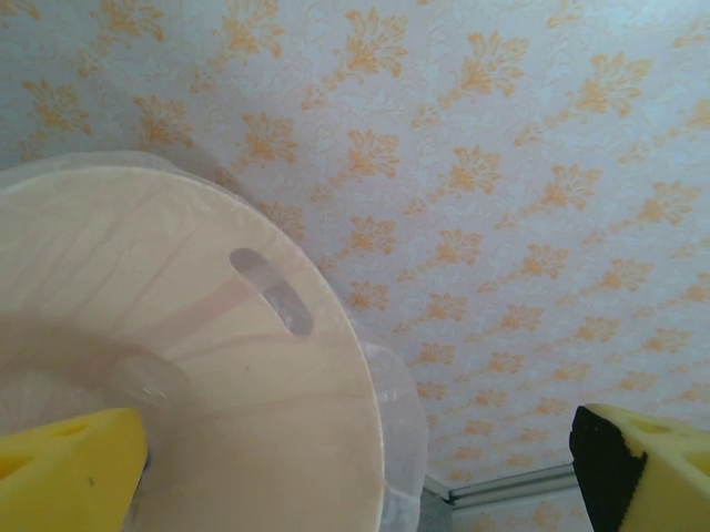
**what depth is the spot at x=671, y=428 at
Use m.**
Approx. 0.075 metres.

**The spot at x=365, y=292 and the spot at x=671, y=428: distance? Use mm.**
Approx. 447 millimetres.

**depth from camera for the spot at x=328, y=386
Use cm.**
Approx. 33.2 centimetres.

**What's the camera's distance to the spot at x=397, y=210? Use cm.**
Approx. 43.6 centimetres.

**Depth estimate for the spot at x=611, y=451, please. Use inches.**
Approx. 3.1 inches.

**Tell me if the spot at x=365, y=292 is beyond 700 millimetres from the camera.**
No.

